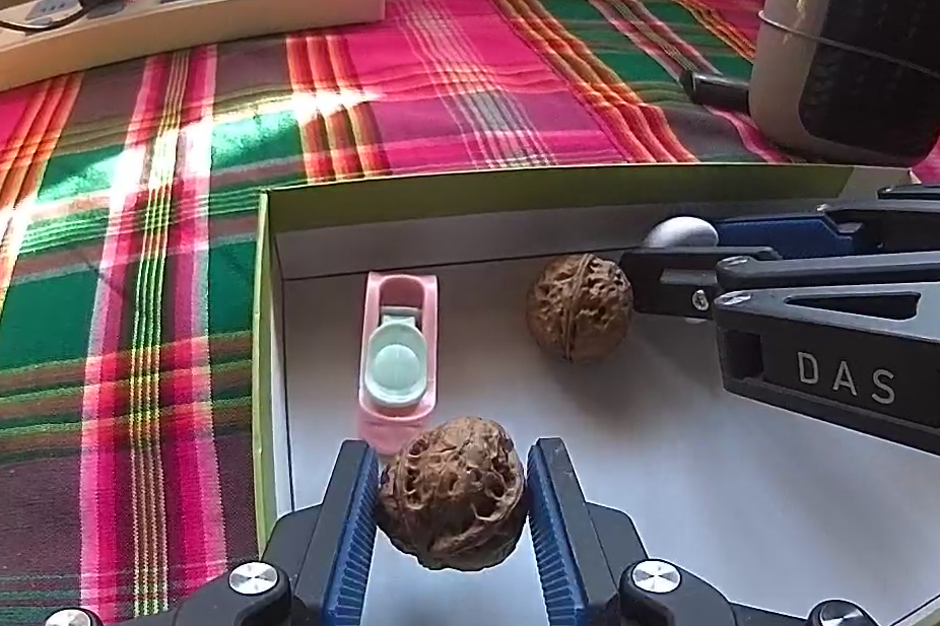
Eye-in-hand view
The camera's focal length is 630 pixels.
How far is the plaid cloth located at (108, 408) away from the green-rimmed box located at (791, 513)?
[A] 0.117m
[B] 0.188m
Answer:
[B]
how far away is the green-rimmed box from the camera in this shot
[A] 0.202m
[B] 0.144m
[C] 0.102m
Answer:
[B]
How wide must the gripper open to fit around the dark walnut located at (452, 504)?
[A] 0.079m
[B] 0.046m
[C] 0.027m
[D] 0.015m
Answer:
[C]
